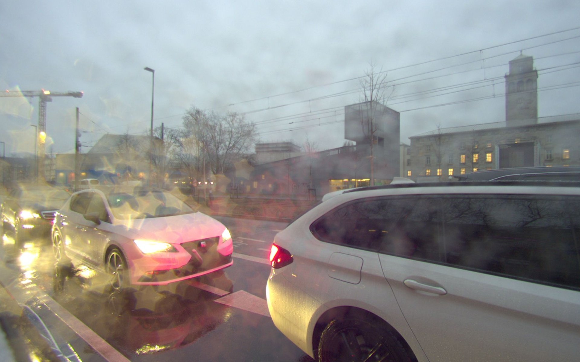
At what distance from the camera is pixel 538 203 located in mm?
1558

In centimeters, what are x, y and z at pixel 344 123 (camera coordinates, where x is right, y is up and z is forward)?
(891, 822, 4536)

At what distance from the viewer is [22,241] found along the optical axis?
8.67m

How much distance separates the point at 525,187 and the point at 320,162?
47012mm

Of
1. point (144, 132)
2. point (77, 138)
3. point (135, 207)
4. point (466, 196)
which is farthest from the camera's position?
point (144, 132)

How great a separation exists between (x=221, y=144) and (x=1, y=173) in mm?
40996

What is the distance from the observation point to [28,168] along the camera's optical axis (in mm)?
43014

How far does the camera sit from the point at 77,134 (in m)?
33.6

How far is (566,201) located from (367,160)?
140ft

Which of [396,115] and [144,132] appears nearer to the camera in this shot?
[396,115]

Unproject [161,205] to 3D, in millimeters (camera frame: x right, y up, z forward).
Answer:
(-2594, -516, 6291)

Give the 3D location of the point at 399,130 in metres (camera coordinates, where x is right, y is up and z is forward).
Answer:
(18.56, 7.90, 49.08)

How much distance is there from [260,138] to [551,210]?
78740 mm

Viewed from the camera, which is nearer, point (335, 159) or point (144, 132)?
point (335, 159)

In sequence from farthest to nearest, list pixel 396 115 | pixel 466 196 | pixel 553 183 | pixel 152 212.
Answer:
pixel 396 115, pixel 152 212, pixel 466 196, pixel 553 183

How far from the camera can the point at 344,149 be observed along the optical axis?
45183 mm

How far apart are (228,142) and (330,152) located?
110 ft

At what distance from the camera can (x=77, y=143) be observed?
33.5 meters

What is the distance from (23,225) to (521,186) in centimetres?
1160

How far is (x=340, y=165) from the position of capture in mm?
45751

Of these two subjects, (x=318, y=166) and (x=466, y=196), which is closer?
(x=466, y=196)

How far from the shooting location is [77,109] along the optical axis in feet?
111

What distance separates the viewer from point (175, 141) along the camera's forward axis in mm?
73991
